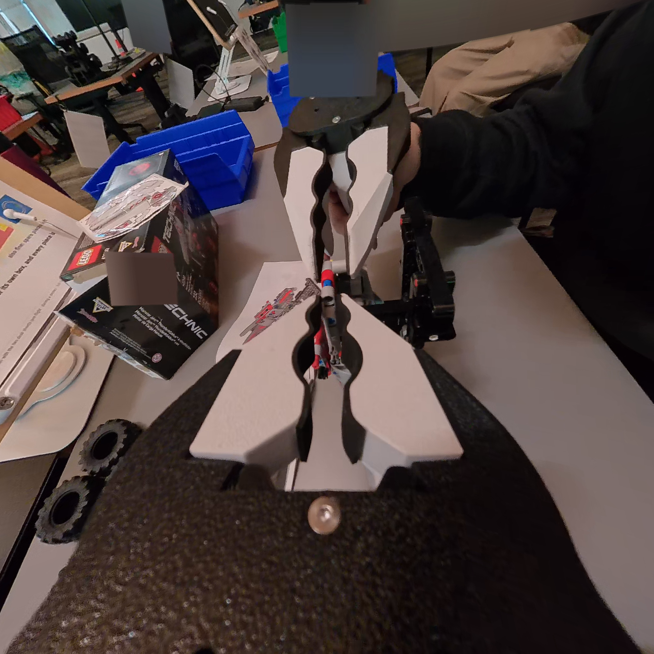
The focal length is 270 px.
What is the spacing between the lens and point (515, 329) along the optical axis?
0.948 feet

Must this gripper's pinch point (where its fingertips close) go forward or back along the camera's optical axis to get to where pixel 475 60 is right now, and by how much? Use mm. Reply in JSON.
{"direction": "forward", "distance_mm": 985}

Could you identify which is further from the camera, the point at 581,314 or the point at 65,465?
the point at 65,465

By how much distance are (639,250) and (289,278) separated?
366 mm

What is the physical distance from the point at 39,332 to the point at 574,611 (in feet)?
1.356

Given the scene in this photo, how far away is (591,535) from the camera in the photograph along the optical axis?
192mm

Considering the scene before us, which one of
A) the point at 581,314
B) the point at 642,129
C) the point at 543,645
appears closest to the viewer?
the point at 543,645

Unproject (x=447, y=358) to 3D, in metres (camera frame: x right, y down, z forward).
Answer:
(0.126, 0.033, 0.288)

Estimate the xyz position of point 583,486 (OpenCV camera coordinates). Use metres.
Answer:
(0.194, 0.121, 0.207)

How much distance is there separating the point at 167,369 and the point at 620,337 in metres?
0.477

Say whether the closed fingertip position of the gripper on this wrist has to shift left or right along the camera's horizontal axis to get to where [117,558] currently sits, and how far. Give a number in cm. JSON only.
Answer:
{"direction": "left", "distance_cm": 3.6}

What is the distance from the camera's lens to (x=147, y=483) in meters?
0.058

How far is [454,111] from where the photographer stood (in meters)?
0.297

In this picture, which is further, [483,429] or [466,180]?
[466,180]

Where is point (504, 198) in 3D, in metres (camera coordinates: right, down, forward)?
(0.218, -0.158, 0.337)

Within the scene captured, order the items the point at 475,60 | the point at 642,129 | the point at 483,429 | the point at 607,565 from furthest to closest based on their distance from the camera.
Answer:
the point at 475,60
the point at 642,129
the point at 607,565
the point at 483,429

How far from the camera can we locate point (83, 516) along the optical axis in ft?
0.827

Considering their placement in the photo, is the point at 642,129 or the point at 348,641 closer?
the point at 348,641

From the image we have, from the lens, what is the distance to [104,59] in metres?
4.360

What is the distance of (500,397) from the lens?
10.04 inches

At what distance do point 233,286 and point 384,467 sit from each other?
0.403 m

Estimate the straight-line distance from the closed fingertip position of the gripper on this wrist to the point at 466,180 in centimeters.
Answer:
27.5

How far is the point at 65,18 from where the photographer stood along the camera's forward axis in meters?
4.277

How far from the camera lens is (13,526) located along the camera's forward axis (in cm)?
28.3

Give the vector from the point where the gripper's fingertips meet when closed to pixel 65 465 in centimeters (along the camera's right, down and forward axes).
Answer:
(-30.4, 17.6, 16.6)

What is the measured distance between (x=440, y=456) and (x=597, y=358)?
295 mm

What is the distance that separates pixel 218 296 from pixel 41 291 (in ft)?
0.614
